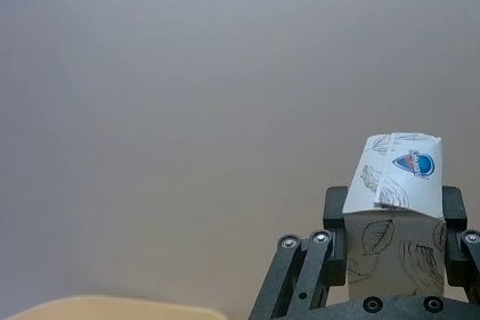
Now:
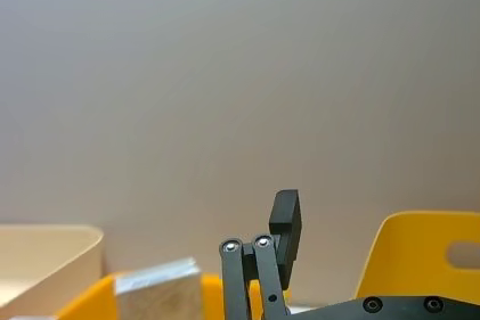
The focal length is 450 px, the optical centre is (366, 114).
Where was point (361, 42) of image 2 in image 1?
out of view
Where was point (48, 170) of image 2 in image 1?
[184, 246]
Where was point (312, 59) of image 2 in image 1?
[458, 147]
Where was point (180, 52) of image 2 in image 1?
[319, 136]
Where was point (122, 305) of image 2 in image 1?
out of view
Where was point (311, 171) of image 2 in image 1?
hidden
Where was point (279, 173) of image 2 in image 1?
hidden
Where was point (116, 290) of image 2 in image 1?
out of view
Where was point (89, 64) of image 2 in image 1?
[231, 144]
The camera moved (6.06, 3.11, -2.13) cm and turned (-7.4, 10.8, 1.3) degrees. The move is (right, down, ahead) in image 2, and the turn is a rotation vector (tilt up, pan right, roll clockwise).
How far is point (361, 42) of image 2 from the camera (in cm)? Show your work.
Same point in image 1: out of view, so can't triangulate
Estimated depth ≈ 45.2 cm
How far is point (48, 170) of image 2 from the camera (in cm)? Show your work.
Same point in image 1: (184, 246)
Lens distortion: too large to triangulate
Estimated depth ≈ 51.1 cm
